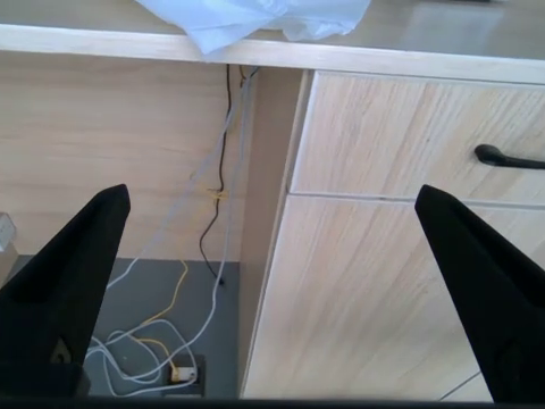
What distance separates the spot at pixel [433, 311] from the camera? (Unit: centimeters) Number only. 57
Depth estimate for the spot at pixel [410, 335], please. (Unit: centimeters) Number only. 62
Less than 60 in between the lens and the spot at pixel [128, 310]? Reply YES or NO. YES
